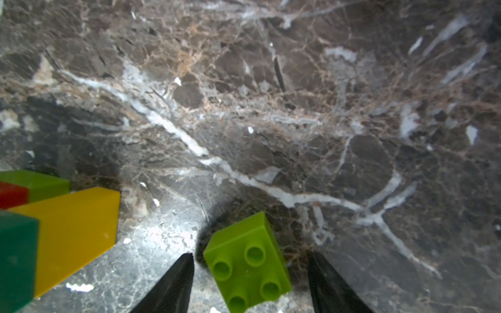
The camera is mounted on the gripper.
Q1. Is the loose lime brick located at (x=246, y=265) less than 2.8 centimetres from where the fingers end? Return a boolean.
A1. True

